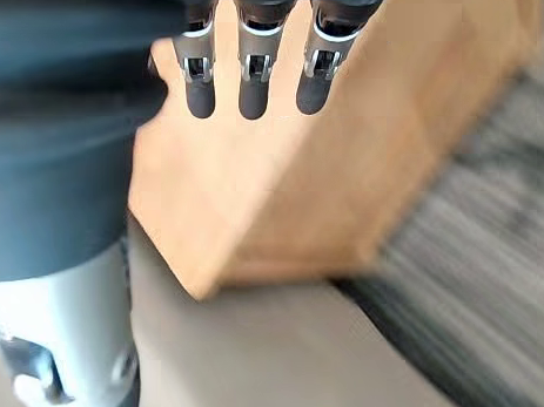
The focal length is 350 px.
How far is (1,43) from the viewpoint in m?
0.04

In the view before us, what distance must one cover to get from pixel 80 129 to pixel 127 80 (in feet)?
0.04

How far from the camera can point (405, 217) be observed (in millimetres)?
630

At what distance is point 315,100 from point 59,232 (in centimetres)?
13.7

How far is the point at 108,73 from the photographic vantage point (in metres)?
0.05

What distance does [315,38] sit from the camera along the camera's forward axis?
125 millimetres

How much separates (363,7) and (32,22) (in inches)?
3.40

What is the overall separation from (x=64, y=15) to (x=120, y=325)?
0.06 meters

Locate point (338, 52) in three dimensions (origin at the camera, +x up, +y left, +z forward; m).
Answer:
(0.055, -0.024, 0.129)

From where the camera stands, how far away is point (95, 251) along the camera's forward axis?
0.06m

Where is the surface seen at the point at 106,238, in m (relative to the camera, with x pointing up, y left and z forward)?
(-0.007, 0.031, 0.063)

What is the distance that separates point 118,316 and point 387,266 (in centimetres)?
62.2

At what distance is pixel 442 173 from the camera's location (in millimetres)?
607

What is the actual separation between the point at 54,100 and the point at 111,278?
0.121 feet

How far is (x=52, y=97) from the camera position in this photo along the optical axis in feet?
0.15

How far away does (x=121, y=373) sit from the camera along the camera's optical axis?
7.9 centimetres

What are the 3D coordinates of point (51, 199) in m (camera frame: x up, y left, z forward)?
(0.000, 0.035, 0.052)

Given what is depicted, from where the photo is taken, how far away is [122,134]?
5.6cm
